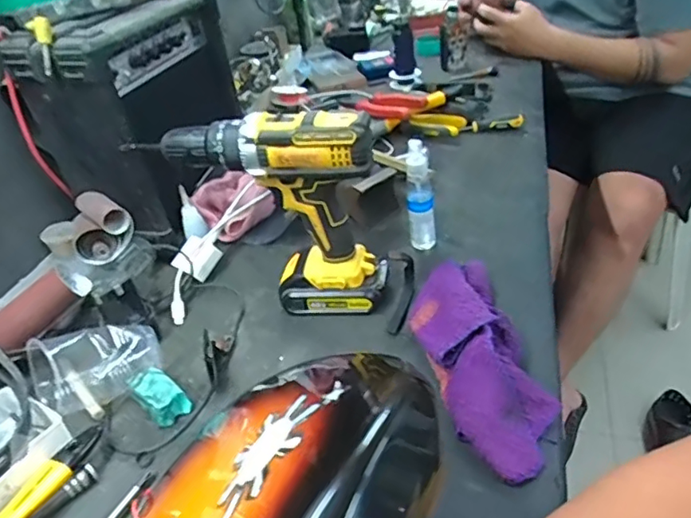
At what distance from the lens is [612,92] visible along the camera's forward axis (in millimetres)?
1191

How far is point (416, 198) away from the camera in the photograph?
63.0 cm

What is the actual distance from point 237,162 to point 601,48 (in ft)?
3.283

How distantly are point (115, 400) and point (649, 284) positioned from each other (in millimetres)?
1365

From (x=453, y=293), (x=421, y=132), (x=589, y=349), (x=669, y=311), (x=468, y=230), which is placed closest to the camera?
(x=453, y=293)

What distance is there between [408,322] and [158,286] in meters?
0.313

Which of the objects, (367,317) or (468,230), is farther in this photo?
(468,230)

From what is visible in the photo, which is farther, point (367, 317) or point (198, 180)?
point (198, 180)

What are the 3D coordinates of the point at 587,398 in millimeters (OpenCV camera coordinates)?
(582, 335, 1301)

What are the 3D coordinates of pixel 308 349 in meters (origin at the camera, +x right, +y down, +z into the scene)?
(-0.036, 0.090, 0.559)

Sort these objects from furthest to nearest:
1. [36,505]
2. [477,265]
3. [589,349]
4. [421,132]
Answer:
[589,349] > [421,132] > [477,265] > [36,505]

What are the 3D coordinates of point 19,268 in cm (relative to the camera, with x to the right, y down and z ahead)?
(-37.1, 1.1, 67.1)

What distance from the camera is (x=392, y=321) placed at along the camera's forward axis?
56.6 centimetres

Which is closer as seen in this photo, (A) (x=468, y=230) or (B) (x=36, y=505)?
(B) (x=36, y=505)

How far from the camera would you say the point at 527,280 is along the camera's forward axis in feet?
1.904

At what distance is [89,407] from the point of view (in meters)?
0.530

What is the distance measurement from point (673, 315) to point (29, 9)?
5.124ft

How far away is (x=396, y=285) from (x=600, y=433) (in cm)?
94.7

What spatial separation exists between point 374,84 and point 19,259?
74.9 centimetres

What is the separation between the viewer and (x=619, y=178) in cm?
109.4

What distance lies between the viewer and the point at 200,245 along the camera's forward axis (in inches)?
26.32

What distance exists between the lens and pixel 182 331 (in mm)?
613

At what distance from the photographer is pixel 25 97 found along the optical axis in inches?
24.72
